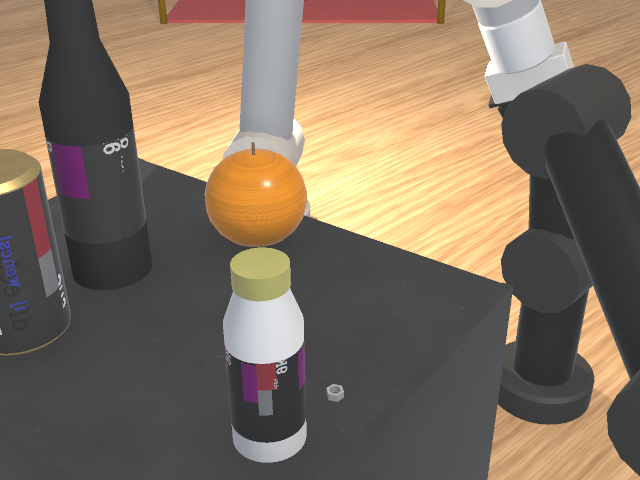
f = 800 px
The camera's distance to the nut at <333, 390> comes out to 492 millimetres.
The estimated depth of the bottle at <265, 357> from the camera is 407 millimetres.
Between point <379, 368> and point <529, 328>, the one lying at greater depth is point <529, 328>.
